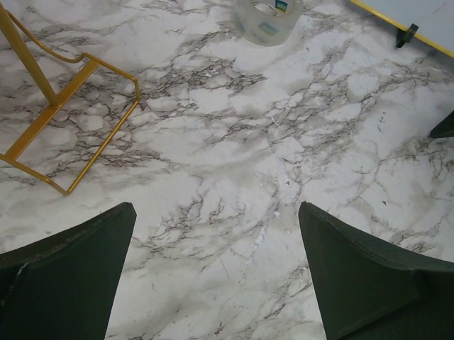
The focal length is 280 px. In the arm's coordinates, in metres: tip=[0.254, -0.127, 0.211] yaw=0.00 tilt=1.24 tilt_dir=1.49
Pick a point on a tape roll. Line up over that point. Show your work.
Tape roll: pixel (265, 21)
Spot straight below the gripper: (187, 245)
Gap right in the image ≈ 0.095 m
Gap up in the image ≈ 0.325 m
Image right, in the arm's axes = (cos(yaw), sin(yaw)) = (cos(0.00), sin(0.00)) = (1.000, 0.000)
Image up, in the arm's axes = (-sin(yaw), cos(yaw)) = (0.000, 1.000)
Move = gap right · image right + gap up · image up = 0.095 · (1.000, 0.000) + 0.325 · (0.000, 1.000) = (0.095, 0.325) m
Goal = tip + move = (0.254, -0.127) + (0.095, 0.325) = (0.349, 0.198) m
Length of the move = √(0.095² + 0.325²) = 0.339 m
Lined up before moving (within 0.02 m)? 0.339 ≥ 0.02, so no
